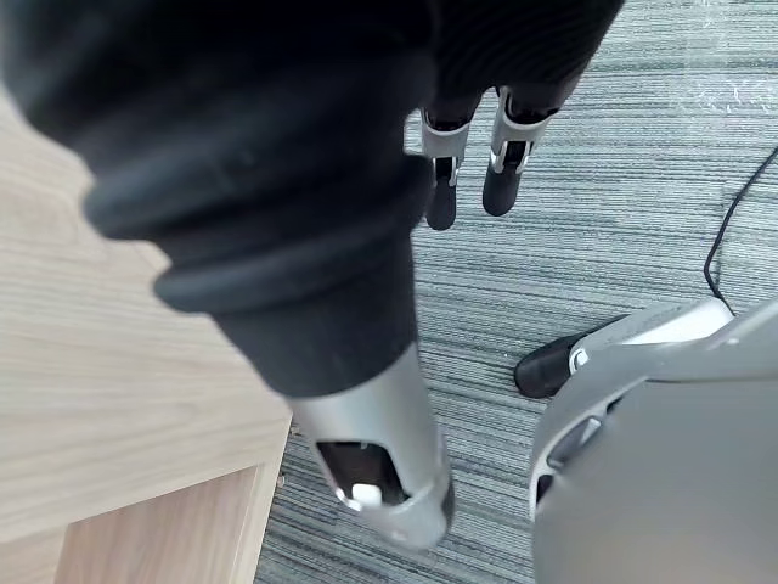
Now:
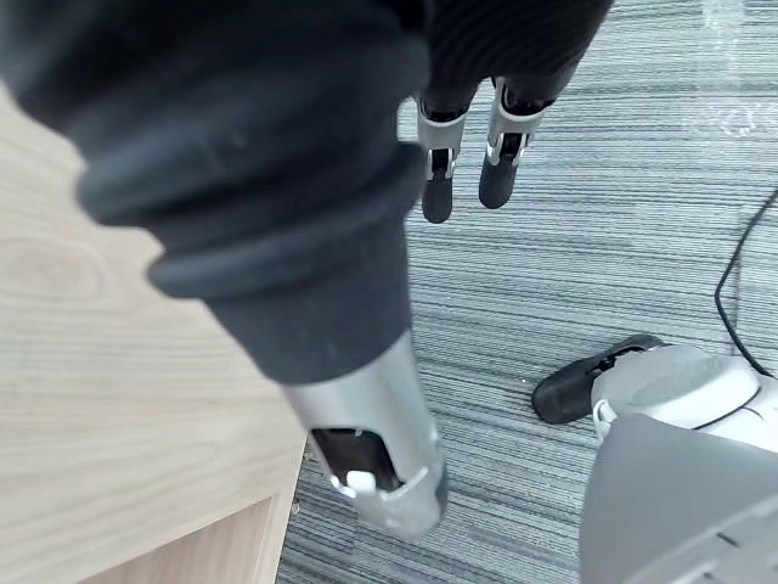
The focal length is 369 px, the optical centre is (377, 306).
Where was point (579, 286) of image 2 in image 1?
[562, 262]
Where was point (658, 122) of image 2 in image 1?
[645, 99]
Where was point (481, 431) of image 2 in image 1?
[464, 404]
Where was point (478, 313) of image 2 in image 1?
[463, 289]
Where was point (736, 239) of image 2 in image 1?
[718, 214]
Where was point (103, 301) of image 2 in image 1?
[79, 251]
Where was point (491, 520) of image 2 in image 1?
[471, 490]
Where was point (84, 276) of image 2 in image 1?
[59, 224]
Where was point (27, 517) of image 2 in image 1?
[2, 456]
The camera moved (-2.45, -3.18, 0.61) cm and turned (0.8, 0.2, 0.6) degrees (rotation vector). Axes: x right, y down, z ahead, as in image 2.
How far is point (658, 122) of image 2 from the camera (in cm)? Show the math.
Same point in image 1: (645, 99)
Lens distortion: small
With the camera's turn undone = (645, 99) rotated by (-0.8, -0.2, -0.6) degrees = (639, 103)
Parallax in x = 639 - 658 = -19 px
Pixels from centre = 639 - 377 = 262 px
Depth = (focal length × move right - pixels from centre × move ahead) / parallax = (369 × (-2.45) - 262 × 0.61) / (-19) = (-904.05 - 159.82) / (-19) = -1063.87 / (-19) = 56.0 cm
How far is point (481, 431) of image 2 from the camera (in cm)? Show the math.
Same point in image 1: (464, 404)
Lens distortion: small
With the camera's turn undone = (464, 404) rotated by (-0.8, -0.2, -0.6) degrees = (464, 409)
Parallax in y = 409 - 431 = -22 px
Pixels from centre = 409 - 306 = 103 px
Depth = (focal length × move down - pixels from centre × move ahead) / parallax = (369 × (-3.18) - 103 × 0.61) / (-22) = (-1173.42 - 62.83) / (-22) = -1236.25 / (-22) = 56.2 cm
